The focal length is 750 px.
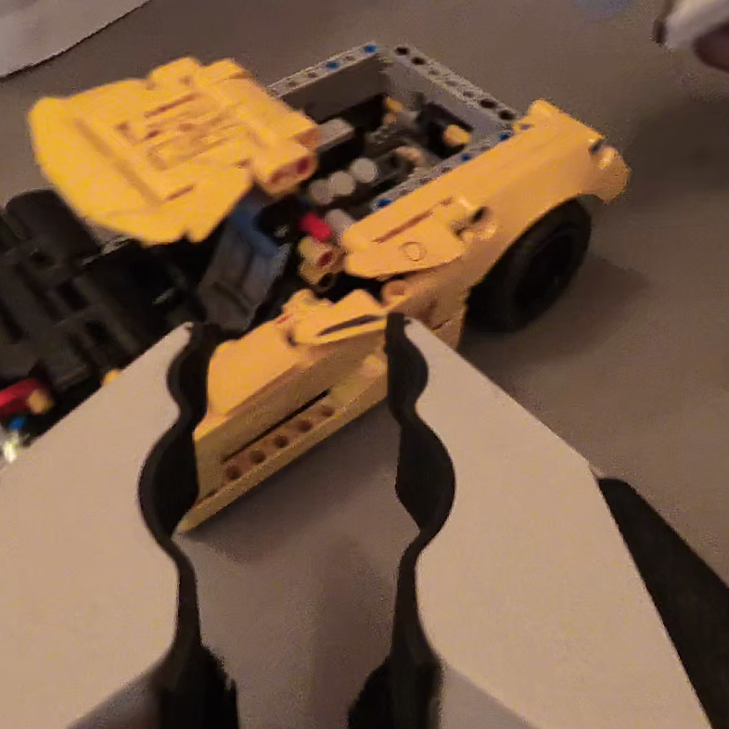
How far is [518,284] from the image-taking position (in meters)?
0.237

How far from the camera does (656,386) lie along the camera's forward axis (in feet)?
0.787

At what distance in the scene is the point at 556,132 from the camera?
0.227 meters

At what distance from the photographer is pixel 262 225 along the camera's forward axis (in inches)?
7.69

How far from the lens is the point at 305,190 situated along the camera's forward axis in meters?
0.207

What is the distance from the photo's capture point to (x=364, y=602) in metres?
0.190
